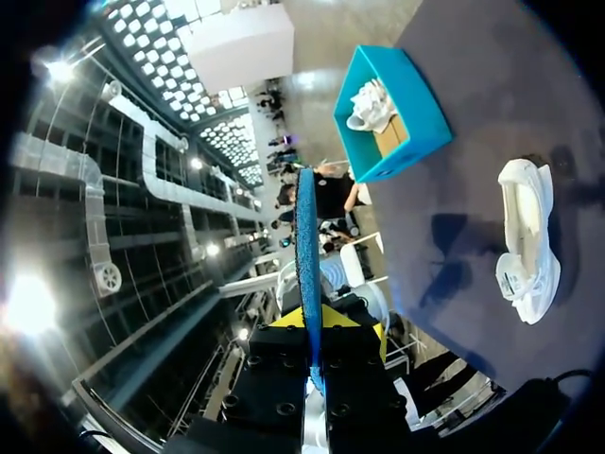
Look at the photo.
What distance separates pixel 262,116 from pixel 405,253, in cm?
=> About 752.2 centimetres.
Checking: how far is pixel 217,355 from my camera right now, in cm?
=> Maybe 505.4 centimetres.
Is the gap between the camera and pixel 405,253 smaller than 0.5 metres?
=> no
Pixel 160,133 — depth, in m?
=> It's 4.372 metres away.
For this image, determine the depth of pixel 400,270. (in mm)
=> It's about 812 millimetres away.
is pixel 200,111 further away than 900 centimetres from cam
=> no
